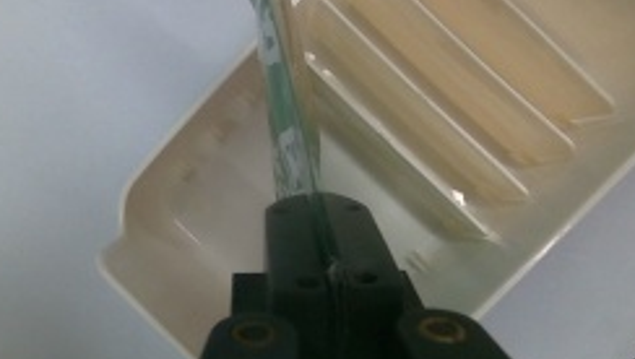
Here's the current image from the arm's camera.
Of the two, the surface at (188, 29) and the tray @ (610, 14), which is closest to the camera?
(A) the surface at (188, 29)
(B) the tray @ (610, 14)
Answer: (B) the tray @ (610, 14)
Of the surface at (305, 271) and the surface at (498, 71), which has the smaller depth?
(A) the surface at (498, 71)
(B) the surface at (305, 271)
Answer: (B) the surface at (305, 271)
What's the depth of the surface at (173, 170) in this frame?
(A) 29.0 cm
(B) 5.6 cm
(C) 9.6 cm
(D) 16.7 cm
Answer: (A) 29.0 cm
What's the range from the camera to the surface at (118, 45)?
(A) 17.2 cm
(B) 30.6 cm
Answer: (B) 30.6 cm
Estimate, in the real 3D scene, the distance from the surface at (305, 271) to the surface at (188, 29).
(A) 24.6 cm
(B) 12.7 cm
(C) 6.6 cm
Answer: (A) 24.6 cm
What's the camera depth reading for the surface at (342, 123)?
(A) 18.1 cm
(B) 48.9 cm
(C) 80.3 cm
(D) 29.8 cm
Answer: (D) 29.8 cm
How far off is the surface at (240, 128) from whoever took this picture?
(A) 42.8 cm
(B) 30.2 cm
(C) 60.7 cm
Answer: (B) 30.2 cm
